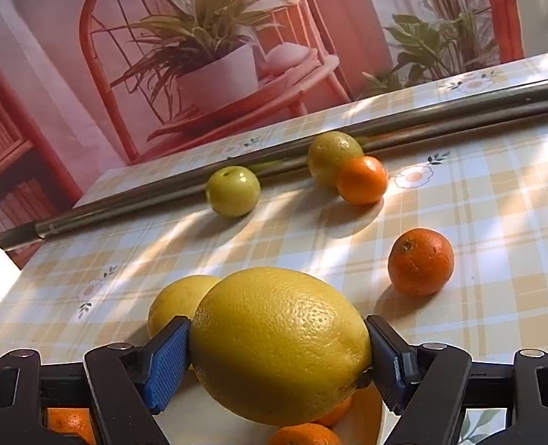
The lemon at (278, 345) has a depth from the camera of 118 mm.
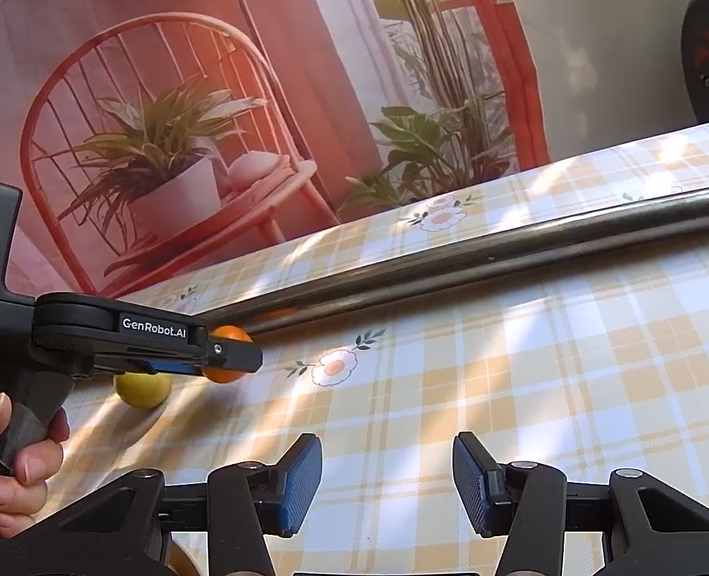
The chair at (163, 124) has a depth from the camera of 630 mm.
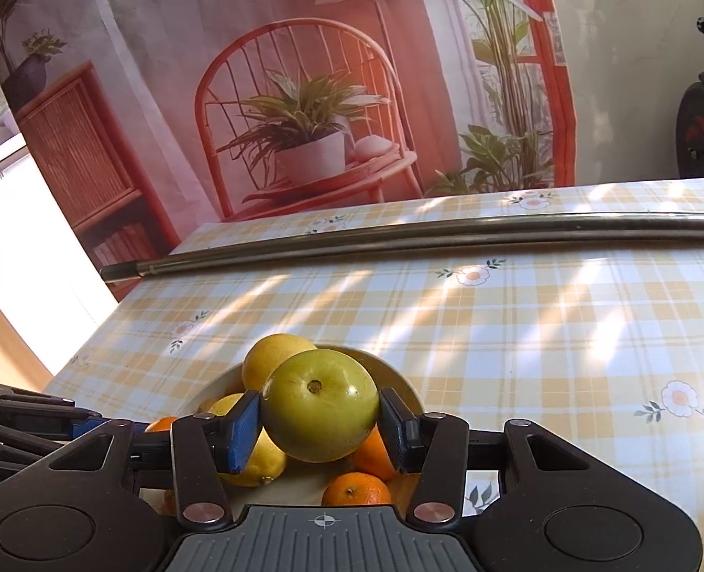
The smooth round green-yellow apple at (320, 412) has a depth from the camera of 123 mm.
